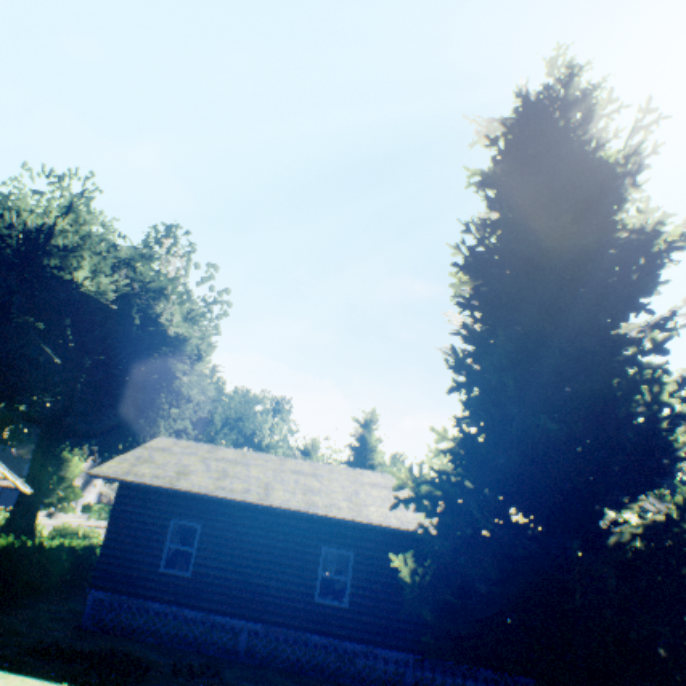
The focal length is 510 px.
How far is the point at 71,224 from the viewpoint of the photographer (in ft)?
92.1

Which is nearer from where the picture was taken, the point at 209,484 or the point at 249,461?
the point at 209,484

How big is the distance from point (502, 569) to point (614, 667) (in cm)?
398

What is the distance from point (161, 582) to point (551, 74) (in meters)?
21.8

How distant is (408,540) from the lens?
16989mm

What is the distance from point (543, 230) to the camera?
1447 cm

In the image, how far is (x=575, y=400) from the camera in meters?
12.7

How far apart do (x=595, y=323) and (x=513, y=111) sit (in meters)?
8.57

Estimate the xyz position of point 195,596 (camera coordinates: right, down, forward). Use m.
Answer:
(-4.71, 7.93, 16.00)

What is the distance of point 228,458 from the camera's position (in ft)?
67.5

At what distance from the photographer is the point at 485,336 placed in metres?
16.4

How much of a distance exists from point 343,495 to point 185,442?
7989mm

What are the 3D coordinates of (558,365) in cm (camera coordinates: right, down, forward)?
(497, 50, 1277)

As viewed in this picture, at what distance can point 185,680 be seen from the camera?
12.9 metres

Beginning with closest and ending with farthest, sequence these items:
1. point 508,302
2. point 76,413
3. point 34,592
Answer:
point 508,302
point 34,592
point 76,413

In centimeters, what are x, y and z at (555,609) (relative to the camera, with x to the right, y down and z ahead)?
(420, 538, 1116)

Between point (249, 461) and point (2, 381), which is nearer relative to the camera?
point (249, 461)

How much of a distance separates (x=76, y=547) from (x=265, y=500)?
1122 cm

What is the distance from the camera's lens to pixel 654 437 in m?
12.2

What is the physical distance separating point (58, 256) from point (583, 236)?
82.1 feet

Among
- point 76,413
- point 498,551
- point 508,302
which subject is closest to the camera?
point 498,551

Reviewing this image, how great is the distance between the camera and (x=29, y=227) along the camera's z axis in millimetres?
27631
